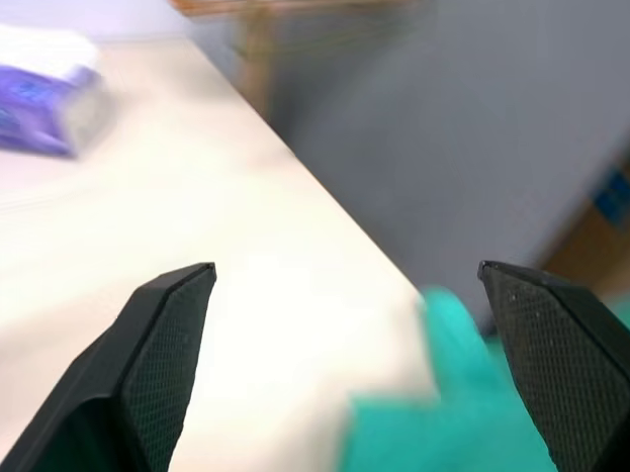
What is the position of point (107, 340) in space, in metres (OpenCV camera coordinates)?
(-0.034, 0.017, 0.065)

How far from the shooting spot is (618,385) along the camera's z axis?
6.1cm

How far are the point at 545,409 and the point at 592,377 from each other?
1.5 centimetres

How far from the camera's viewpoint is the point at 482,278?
0.10m

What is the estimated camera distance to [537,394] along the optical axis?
7.9 cm

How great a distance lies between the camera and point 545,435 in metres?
0.08

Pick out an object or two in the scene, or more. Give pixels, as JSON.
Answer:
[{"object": "shorts", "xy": [423, 425]}]

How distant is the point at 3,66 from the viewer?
357 mm

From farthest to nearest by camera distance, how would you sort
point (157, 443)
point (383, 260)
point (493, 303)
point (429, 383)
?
point (383, 260)
point (429, 383)
point (493, 303)
point (157, 443)

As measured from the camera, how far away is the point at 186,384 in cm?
8.1

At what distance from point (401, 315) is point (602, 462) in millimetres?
248

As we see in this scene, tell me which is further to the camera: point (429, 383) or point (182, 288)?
point (429, 383)

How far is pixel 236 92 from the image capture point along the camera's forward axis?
55.9cm

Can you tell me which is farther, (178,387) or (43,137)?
(43,137)

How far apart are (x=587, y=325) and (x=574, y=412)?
1.5 centimetres

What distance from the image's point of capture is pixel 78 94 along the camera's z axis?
16.65 inches

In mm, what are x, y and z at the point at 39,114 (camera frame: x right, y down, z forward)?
(-262, -116, 372)

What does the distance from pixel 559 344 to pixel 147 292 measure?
0.257 feet
